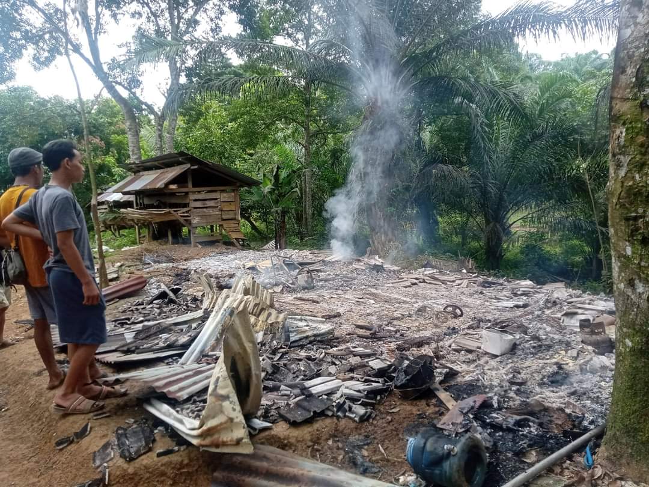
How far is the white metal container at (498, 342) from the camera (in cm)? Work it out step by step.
Edges: (480, 339), (517, 339)
Real size: about 38.4 cm
Apparent size = 517 - 480 = 37 px
Focal length: about 410 px
Distance from the camera = focal length * real size / apparent size = 410 * 38.4 / 37 = 425.5 cm
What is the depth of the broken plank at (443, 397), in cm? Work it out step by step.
Edges: (433, 383), (453, 407)
Real size: about 25.6 cm
Apparent size = sqrt((453 - 433)^2 + (407 - 383)^2) = 31 px
Distance from the camera = focal length * real size / apparent size = 410 * 25.6 / 31 = 338.6 cm
